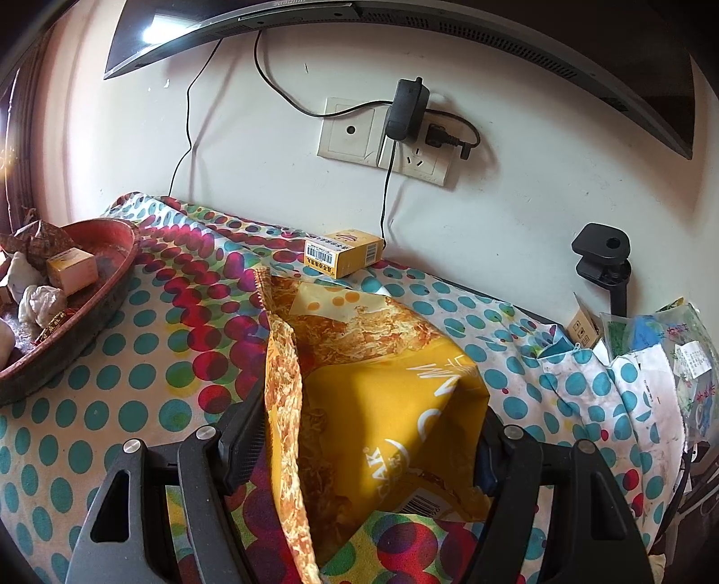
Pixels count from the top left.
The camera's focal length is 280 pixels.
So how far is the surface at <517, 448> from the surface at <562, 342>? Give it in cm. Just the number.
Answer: 25.7
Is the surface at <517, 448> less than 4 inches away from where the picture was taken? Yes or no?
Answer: Yes
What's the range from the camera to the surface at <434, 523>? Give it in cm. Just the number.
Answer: 11.3
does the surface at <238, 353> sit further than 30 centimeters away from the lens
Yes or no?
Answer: No
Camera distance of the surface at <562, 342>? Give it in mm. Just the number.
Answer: 246
